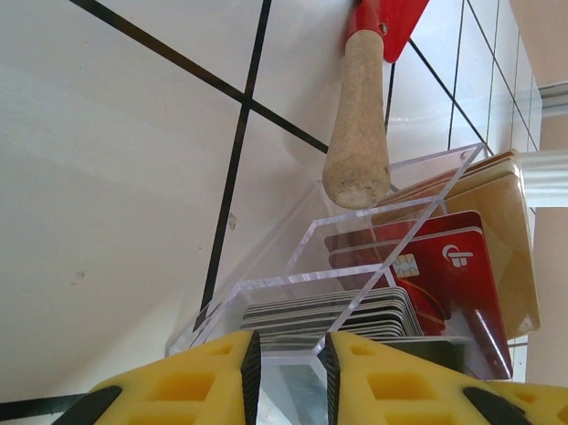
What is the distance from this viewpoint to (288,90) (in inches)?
5.83

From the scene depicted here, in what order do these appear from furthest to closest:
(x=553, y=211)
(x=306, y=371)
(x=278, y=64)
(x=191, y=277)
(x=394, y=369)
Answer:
(x=553, y=211), (x=278, y=64), (x=191, y=277), (x=306, y=371), (x=394, y=369)

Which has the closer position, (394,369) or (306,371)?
(394,369)

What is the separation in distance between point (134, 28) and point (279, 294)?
98mm

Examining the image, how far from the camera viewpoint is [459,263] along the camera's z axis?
12.1cm

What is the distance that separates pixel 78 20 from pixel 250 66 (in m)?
0.06

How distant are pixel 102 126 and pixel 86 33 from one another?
2.4 centimetres

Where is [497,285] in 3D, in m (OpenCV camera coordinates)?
(0.085, 0.029, 0.141)

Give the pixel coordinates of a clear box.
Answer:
(380, 223)

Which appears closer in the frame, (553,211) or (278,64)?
(278,64)

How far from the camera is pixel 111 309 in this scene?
3.85 inches

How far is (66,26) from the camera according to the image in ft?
0.29

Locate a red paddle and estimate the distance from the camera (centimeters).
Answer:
[356, 114], 12.8 centimeters

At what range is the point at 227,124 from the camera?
12.6cm

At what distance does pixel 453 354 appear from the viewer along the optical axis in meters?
0.09

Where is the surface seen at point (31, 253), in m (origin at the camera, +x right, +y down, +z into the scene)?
(-0.059, 0.010, 0.084)

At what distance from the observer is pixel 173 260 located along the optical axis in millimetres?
111

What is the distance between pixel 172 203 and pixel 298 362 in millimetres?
59

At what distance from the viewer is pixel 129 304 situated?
0.332 feet
